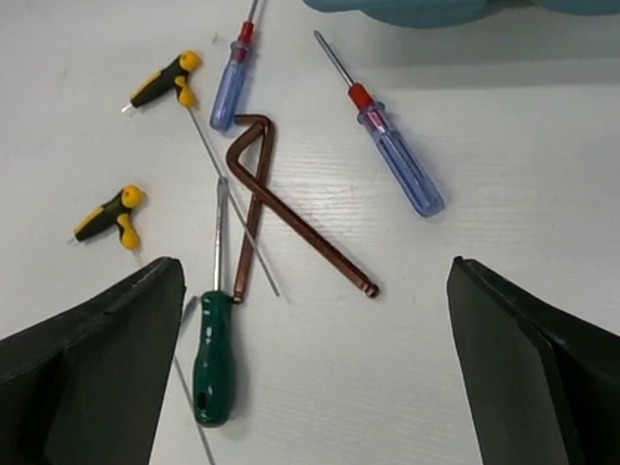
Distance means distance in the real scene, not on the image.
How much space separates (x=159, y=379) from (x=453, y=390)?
0.950 ft

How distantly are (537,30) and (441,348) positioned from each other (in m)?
0.239

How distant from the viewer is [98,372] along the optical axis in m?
0.097

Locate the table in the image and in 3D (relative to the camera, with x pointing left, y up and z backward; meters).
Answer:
(614,221), at (-0.193, 0.007, -0.366)

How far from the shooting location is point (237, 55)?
0.502m

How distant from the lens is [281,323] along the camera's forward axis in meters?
0.443

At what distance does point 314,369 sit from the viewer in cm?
42.4

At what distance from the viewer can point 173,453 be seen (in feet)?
1.487

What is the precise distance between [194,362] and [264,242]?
0.342 ft

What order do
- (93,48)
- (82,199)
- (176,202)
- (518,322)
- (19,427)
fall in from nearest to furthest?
(19,427)
(518,322)
(176,202)
(82,199)
(93,48)

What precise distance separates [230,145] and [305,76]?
87mm

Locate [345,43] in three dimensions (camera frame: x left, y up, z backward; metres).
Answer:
(-0.030, 0.158, -0.479)

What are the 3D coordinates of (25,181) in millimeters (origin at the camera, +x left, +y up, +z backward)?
(291, 53, -593)

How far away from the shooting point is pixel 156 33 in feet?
1.872

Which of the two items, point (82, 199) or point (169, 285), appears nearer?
point (169, 285)

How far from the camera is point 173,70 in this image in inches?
20.96

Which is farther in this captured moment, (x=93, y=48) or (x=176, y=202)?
(x=93, y=48)

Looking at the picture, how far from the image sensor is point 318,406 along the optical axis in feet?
1.367

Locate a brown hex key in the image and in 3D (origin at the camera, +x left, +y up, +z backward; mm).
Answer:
(267, 199), at (34, 27, -460)

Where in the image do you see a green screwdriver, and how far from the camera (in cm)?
(215, 357), 43.4 cm
